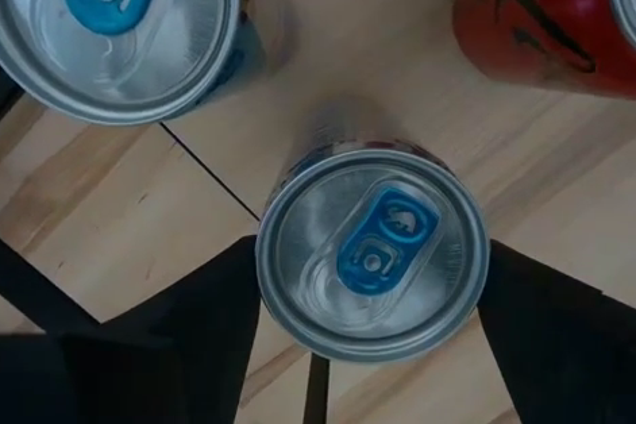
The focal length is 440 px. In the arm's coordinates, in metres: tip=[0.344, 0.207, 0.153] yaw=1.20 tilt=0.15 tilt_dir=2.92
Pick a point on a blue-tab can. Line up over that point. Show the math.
Blue-tab can: pixel (372, 261)
Spot straight below the gripper: (379, 264)
Offset right in the picture: about -0.003 m
Offset up in the picture: about 0.007 m
Picture right, in the arm's axes = (cos(yaw), sin(yaw)) = (cos(1.20), sin(1.20)) = (0.362, 0.932)
Picture up, in the arm's axes = (-sin(yaw), cos(yaw)) = (-0.932, 0.362)
Move = offset right * picture right + offset up * picture up = -0.003 * (0.362, 0.932) + 0.007 * (-0.932, 0.362) = (-0.008, 0.000) m
New position = tip + move = (0.344, 0.207) + (-0.008, 0.000) = (0.336, 0.207) m
Distance to move = sqrt((-0.008)^2 + 0.000^2) = 0.008 m
Already lined up (within 0.02 m)? 0.008 < 0.02, so yes
